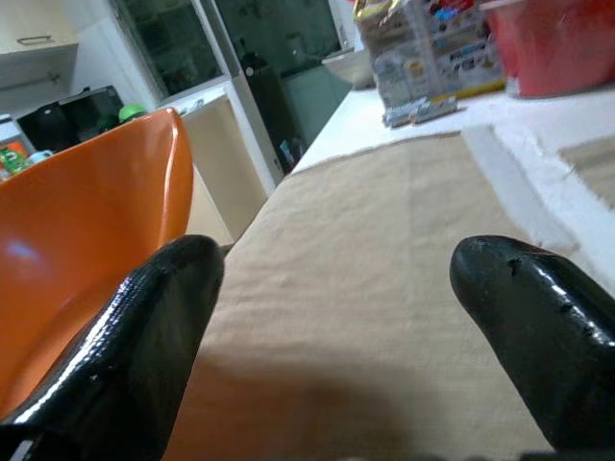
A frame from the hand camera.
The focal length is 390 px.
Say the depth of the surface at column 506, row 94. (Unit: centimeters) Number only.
37.7
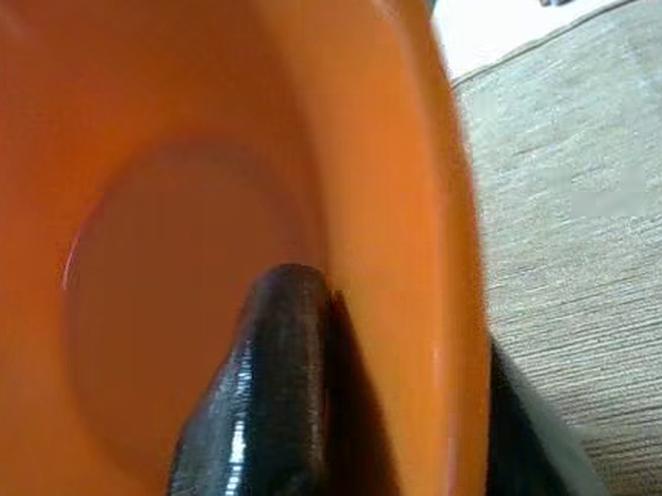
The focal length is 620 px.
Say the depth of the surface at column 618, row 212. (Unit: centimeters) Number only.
17.0
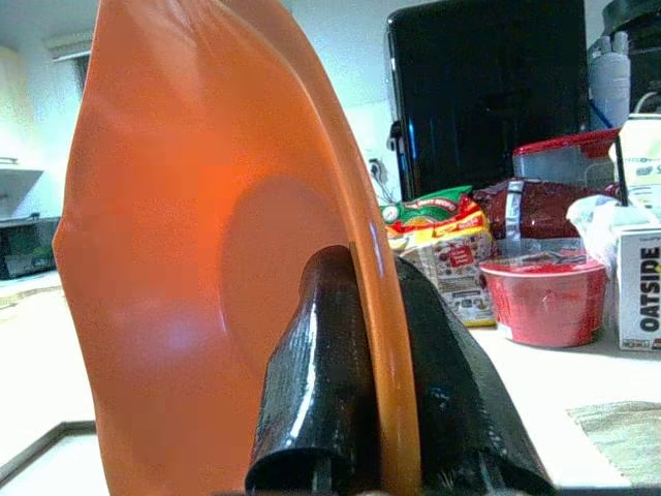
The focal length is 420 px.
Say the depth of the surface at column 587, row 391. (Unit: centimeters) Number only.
34.1
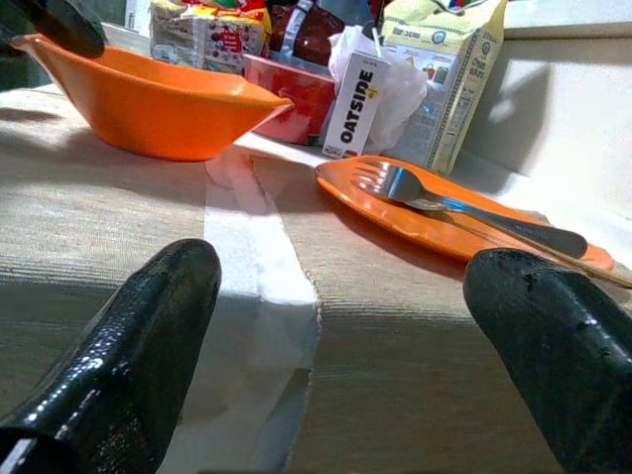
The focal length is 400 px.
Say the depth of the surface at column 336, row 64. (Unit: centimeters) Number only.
45.3
